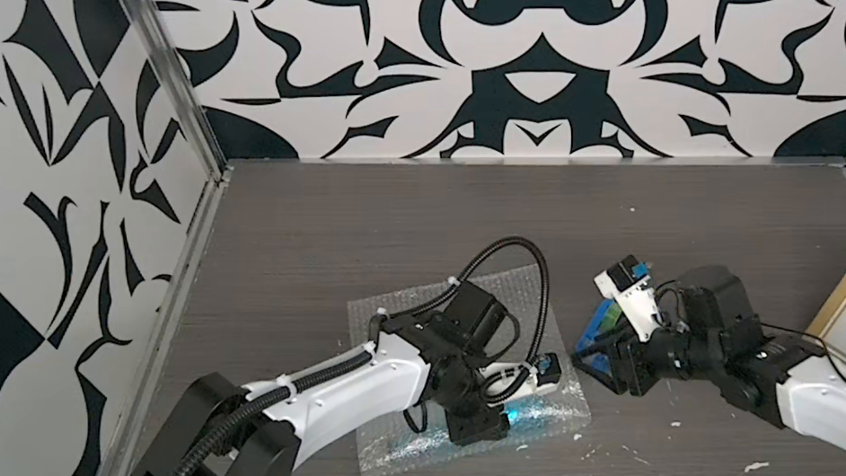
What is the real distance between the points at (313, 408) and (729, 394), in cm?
39.0
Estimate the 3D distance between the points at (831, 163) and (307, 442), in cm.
111.9
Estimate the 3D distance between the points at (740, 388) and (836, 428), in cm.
9.0
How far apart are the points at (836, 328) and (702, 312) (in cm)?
38.6
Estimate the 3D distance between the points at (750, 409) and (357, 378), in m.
0.363
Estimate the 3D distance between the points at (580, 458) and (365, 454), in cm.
27.8
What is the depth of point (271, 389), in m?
0.490
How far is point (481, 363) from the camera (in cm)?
82.7
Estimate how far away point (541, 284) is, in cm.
79.1
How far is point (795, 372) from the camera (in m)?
0.613
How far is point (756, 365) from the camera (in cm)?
64.5
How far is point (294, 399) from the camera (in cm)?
50.4
